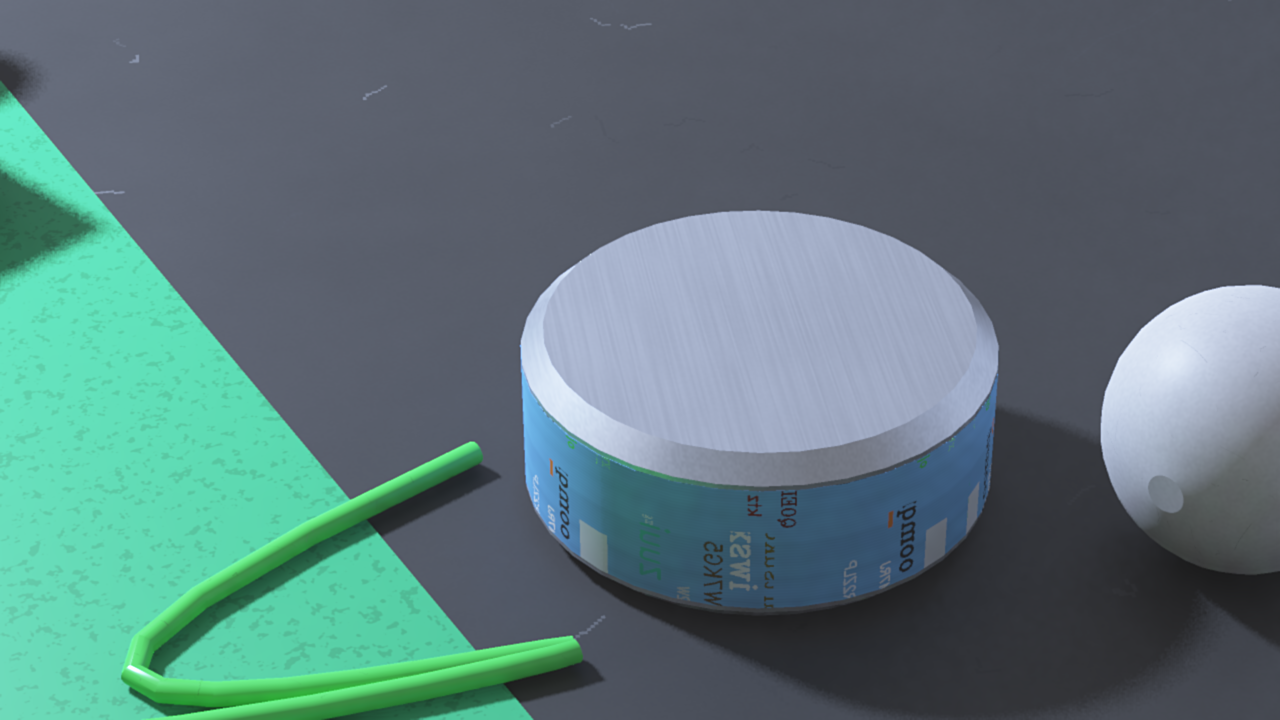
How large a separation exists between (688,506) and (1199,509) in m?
0.09

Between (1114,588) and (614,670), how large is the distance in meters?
0.09

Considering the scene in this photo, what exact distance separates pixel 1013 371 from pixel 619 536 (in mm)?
104

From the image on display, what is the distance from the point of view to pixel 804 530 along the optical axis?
494 millimetres

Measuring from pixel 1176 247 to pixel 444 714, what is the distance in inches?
8.00

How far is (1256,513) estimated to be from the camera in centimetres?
48.9

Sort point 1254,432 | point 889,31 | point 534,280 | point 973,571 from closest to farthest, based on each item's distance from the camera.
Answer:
point 1254,432, point 973,571, point 534,280, point 889,31

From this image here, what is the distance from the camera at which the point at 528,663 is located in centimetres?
49.2

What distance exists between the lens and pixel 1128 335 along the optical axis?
57.9cm

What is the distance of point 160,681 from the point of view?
48.8 centimetres

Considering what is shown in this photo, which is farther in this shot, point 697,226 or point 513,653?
point 697,226

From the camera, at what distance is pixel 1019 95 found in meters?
0.66

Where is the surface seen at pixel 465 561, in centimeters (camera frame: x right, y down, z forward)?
(-3.1, 3.6, 52.2)

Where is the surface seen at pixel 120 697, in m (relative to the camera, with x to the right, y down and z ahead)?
(-0.087, 0.057, 0.492)

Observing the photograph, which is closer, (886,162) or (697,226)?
(697,226)

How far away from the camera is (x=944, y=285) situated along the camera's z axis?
531mm

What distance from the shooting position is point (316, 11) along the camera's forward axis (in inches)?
27.37

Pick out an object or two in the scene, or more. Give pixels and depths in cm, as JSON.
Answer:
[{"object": "can", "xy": [758, 411], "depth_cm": 49.9}]
